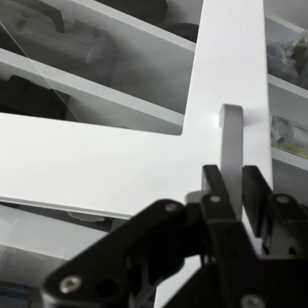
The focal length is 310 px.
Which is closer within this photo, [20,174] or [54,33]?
[20,174]

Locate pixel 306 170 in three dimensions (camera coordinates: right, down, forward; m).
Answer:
(0.290, 0.031, 0.578)

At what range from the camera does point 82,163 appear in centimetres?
18.8

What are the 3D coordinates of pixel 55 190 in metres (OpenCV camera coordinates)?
(-0.054, 0.020, 0.179)

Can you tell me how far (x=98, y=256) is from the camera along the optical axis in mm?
94

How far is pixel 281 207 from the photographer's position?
120 mm

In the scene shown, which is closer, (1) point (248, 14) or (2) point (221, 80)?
(2) point (221, 80)

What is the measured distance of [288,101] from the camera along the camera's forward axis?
72.1cm

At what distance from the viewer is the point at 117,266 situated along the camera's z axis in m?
0.090

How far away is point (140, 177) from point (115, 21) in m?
0.523

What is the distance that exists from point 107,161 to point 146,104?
0.356m

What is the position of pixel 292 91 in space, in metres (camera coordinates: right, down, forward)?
(0.319, -0.144, 0.701)

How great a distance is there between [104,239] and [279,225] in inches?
2.45

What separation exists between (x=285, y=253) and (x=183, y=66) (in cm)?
60.8

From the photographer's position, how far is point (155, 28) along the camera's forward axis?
2.113 feet

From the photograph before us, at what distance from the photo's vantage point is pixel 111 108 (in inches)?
20.79

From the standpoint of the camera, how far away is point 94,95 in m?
0.513

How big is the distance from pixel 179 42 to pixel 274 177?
33.4 centimetres

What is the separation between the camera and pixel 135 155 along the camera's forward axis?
0.192 metres

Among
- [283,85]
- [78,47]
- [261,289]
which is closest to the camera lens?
[261,289]

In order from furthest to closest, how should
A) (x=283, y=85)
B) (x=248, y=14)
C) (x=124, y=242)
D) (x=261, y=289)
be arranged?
(x=283, y=85) > (x=248, y=14) > (x=124, y=242) > (x=261, y=289)

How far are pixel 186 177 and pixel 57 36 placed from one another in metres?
0.517
